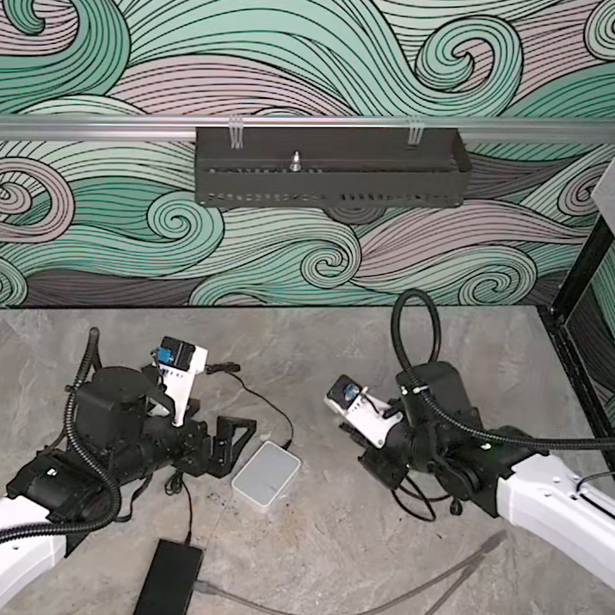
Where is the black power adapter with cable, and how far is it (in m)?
(174, 485), 0.985 m
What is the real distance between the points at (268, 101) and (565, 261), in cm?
66.5
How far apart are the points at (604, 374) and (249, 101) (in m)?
0.81
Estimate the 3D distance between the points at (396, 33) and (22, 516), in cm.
81.2
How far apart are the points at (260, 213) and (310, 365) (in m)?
0.29
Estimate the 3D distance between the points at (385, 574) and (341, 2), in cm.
80.7
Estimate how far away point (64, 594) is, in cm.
88.2
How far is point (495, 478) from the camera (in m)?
0.58
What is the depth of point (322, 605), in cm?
86.8
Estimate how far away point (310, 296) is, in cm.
129.6
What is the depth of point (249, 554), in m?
0.92
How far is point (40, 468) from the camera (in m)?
0.58
